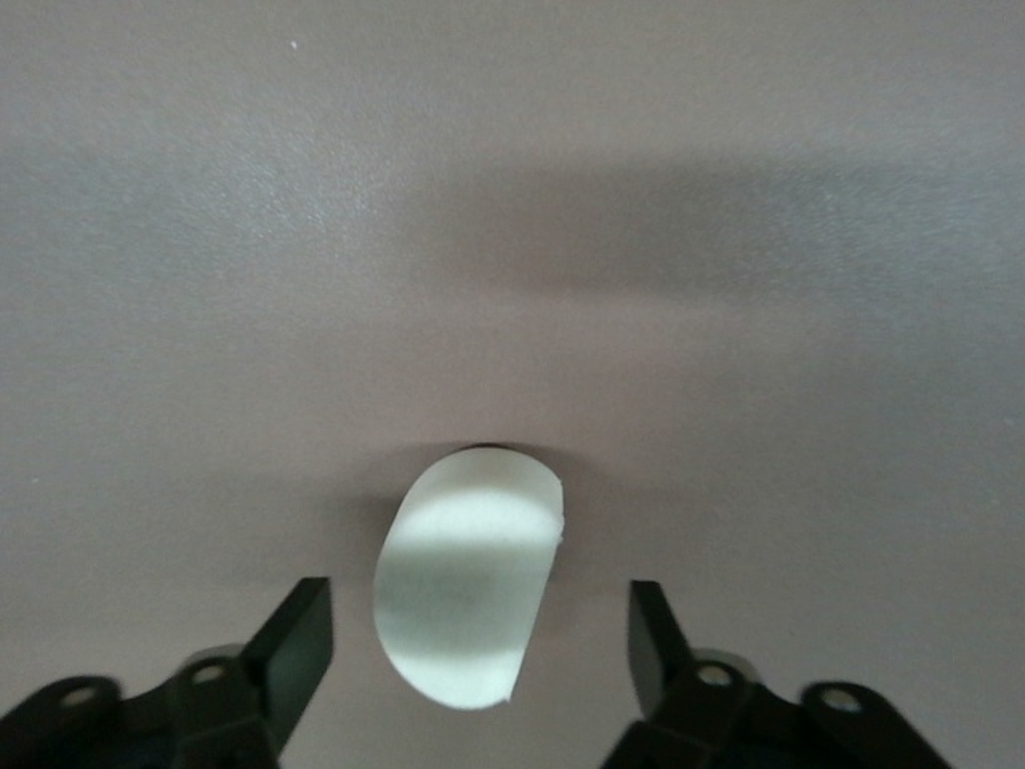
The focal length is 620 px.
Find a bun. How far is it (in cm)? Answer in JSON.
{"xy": [463, 596], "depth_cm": 15.0}
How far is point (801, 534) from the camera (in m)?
0.179
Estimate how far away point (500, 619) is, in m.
0.152
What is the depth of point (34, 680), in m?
0.194
